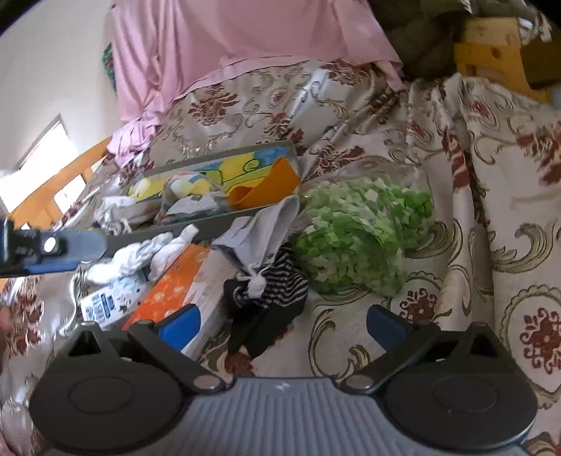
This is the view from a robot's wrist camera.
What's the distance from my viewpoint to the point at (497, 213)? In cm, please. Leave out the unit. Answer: 17.8
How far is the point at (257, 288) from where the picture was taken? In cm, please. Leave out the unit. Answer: 19.2
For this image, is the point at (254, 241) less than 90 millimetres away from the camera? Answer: Nope.
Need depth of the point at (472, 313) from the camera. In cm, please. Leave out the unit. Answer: 14.1
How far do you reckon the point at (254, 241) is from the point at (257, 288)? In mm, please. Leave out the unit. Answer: 44
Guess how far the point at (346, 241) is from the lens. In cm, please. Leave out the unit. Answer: 20.5
